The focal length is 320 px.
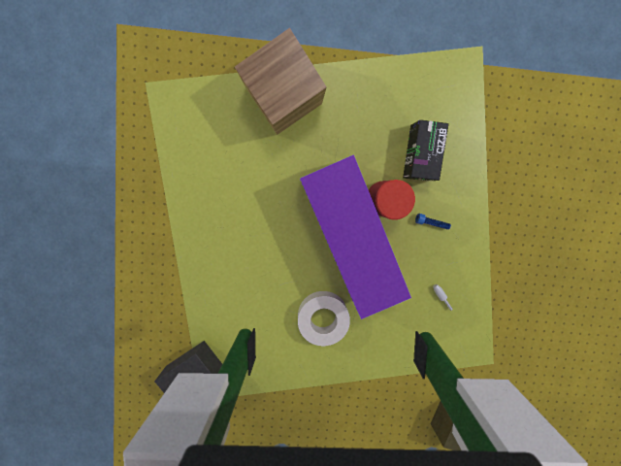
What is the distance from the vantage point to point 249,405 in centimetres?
41.3

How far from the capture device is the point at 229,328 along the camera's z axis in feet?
1.303

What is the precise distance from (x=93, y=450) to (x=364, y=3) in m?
1.998

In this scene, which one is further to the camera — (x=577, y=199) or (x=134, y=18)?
(x=134, y=18)

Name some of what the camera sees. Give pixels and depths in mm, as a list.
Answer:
- bolt (431, 221): 378 mm
- box (425, 150): 345 mm
- cube (282, 81): 301 mm
- block (355, 236): 328 mm
- plug (441, 295): 391 mm
- cylinder (392, 198): 330 mm

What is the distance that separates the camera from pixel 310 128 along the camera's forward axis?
0.367m

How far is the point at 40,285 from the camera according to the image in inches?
47.52

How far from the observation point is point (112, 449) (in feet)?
4.299

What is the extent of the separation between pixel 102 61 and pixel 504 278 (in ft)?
4.439

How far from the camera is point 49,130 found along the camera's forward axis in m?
1.132

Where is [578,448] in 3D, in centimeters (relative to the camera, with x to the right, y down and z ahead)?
(36.6, 29.3, 43.8)

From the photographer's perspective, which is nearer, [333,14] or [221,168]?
[221,168]

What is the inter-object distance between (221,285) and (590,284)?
46.1cm

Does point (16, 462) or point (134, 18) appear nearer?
point (134, 18)

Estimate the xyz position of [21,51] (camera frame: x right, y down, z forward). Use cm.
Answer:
(-98.2, -61.5, 109.4)

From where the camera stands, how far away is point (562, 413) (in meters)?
0.430

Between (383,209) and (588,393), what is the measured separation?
390 millimetres

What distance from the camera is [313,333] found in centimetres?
38.2
